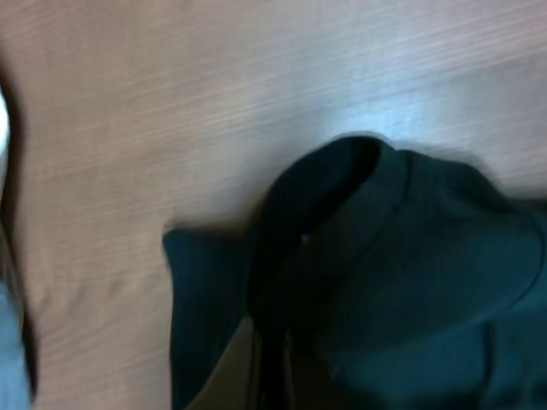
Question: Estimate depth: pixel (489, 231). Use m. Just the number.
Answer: 0.251

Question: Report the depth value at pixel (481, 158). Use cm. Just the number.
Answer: 24.5

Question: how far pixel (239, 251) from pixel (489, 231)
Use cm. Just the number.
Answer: 17.2

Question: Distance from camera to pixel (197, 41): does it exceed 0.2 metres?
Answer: Yes.

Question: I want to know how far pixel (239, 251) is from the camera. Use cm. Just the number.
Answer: 26.5

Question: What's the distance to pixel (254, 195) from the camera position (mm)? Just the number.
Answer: 265

